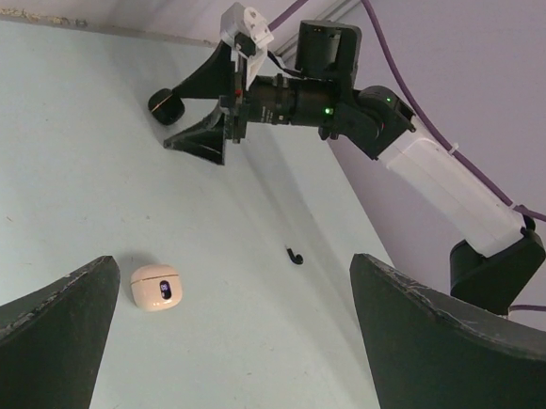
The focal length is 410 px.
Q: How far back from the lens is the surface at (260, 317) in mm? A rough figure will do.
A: 514
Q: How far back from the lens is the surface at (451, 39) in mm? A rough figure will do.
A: 825
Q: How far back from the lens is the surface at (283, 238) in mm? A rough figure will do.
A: 633
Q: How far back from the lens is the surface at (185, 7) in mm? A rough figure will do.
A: 589
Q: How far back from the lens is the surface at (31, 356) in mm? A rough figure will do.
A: 84
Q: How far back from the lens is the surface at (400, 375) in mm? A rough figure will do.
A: 105
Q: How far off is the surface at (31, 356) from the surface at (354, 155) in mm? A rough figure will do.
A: 928
